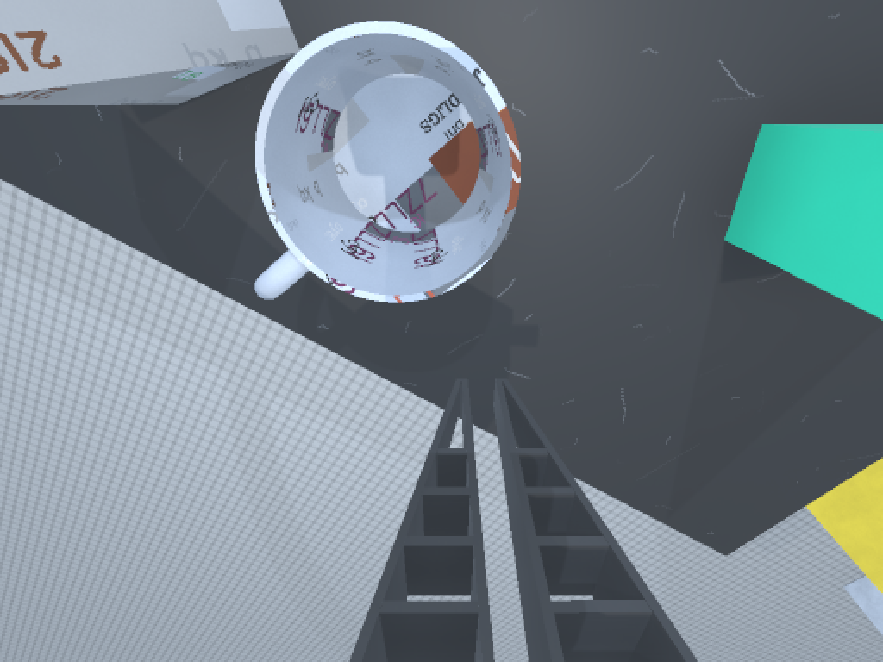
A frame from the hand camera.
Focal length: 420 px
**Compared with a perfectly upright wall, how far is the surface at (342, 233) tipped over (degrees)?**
7

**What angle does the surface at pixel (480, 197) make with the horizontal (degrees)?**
80

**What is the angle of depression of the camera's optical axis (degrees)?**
62

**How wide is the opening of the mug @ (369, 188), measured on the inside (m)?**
0.074

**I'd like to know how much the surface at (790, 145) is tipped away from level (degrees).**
90

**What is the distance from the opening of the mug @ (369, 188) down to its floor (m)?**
0.059

